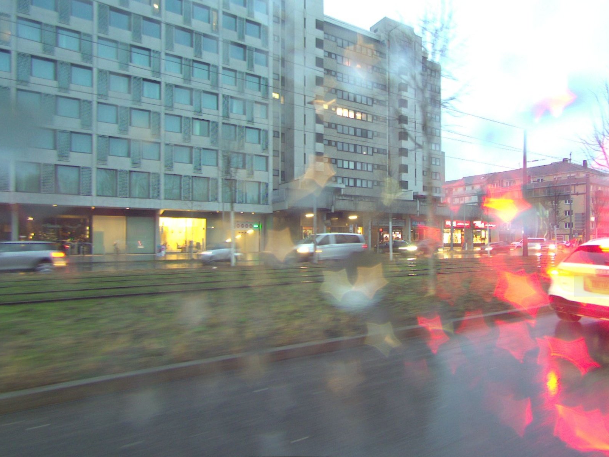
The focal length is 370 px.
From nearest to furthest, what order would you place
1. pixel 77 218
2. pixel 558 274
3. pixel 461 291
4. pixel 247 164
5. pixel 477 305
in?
pixel 558 274, pixel 477 305, pixel 461 291, pixel 77 218, pixel 247 164

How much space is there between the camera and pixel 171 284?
9.74 m

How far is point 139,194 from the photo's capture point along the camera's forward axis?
34471 mm

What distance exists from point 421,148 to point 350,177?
5605cm

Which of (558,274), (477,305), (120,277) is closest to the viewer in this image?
(558,274)

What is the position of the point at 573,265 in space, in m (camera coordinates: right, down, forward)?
(3.98, 0.52, 5.68)

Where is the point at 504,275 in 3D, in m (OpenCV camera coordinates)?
(6.58, 1.50, 12.56)

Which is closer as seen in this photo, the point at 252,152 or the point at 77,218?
the point at 77,218

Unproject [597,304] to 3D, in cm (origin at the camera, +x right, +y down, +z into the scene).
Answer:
(414, 103, 543)

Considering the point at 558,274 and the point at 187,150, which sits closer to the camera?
the point at 558,274

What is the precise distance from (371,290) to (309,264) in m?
8.18

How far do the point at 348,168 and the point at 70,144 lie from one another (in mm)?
41613

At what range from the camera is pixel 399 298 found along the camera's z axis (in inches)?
304

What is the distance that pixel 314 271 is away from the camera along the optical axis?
1335 cm

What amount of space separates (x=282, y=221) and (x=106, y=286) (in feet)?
149

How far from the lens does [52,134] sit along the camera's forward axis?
101 ft

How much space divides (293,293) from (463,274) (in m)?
7.03

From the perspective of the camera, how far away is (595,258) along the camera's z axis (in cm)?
548

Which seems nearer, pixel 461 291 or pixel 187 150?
pixel 461 291

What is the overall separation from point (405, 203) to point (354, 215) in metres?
7.91

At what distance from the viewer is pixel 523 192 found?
139 ft

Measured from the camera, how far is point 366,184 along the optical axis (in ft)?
214

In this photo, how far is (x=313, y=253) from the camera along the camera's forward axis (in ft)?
65.9
